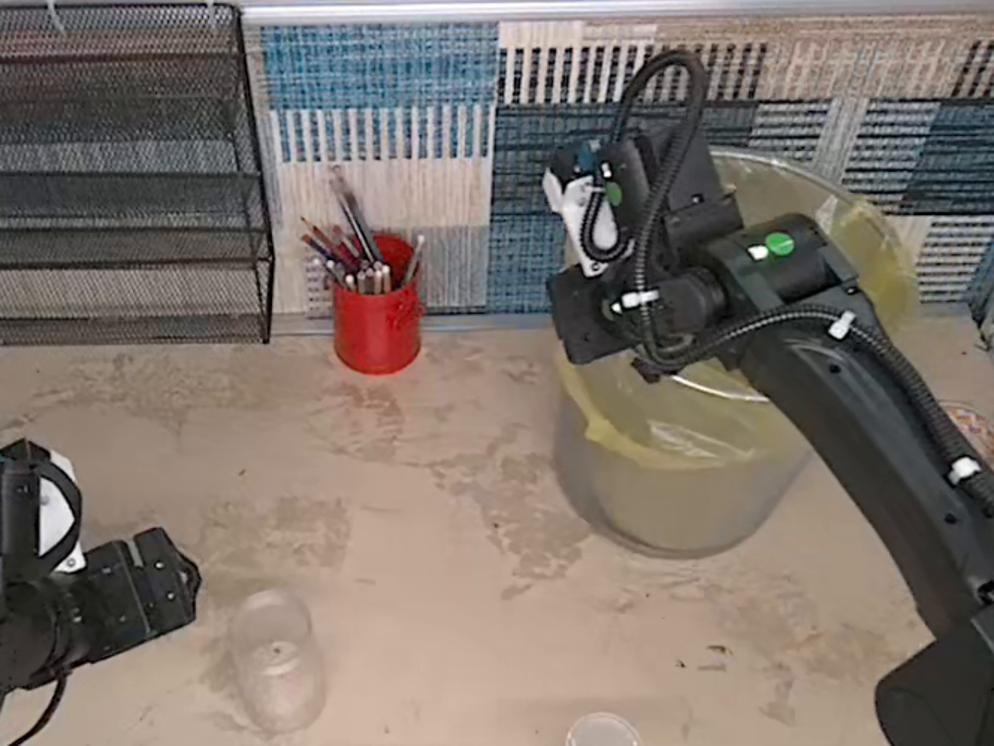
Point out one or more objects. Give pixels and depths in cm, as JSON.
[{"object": "red pen holder cup", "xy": [375, 331], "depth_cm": 116.0}, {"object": "pens in red cup", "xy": [346, 257], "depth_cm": 114.2}, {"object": "black wire mesh shelf", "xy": [54, 175], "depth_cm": 112.4}, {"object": "empty clear plastic jar", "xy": [283, 685], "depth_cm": 91.6}]
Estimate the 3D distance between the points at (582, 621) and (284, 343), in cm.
44.1
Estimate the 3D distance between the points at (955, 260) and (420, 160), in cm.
59.9
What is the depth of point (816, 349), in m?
0.585
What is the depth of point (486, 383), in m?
1.193
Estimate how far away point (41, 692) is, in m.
0.727
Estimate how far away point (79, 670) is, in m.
0.724
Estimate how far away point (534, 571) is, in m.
1.033
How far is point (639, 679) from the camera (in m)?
0.963
